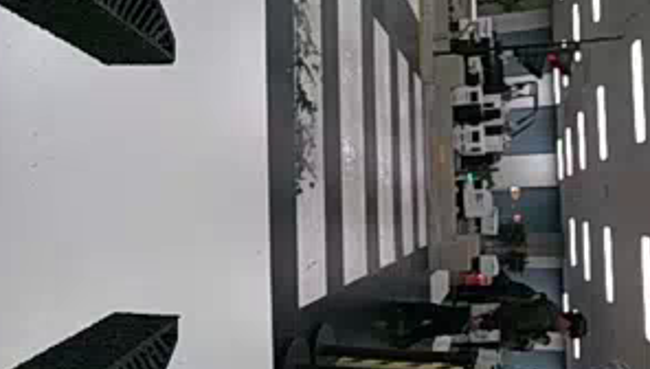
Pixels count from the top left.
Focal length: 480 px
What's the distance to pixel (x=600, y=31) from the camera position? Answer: It's 760 cm away.
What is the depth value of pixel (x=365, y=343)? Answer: Looks like 368 cm.
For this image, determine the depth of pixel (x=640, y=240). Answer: The camera is 586 cm from pixel (x=640, y=240).
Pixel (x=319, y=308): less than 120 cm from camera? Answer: No.
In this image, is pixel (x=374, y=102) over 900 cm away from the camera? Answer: No.
